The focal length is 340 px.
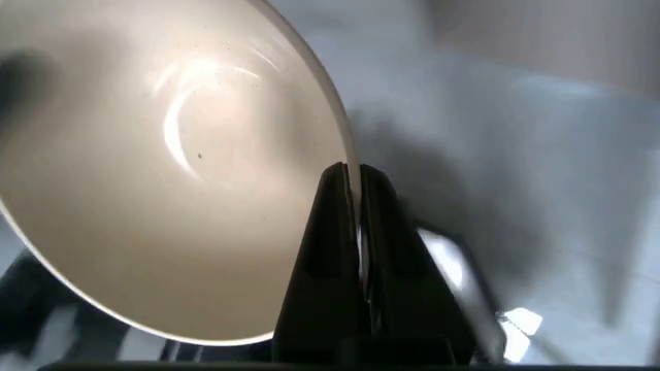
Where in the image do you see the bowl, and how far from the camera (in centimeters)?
(175,175), 18.8 centimeters

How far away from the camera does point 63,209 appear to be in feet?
0.516

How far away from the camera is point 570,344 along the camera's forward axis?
23.04 inches

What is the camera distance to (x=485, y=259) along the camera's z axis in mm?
629

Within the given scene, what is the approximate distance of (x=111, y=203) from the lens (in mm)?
173

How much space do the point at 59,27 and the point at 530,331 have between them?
0.749m

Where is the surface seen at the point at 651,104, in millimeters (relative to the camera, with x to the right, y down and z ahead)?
(503, -125, 521)

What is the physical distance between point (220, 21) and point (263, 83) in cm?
3.2

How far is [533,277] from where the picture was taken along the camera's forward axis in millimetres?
598

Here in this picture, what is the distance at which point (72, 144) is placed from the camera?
0.162m

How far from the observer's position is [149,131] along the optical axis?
179 mm

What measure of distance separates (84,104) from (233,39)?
0.080 metres

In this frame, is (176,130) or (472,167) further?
(472,167)

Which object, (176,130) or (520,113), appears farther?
(520,113)

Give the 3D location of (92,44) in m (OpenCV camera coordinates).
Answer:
(-0.102, -0.061, 0.146)

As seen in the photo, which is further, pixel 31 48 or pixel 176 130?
pixel 176 130

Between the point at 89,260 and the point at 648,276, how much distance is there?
734 millimetres

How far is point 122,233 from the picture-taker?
0.172m
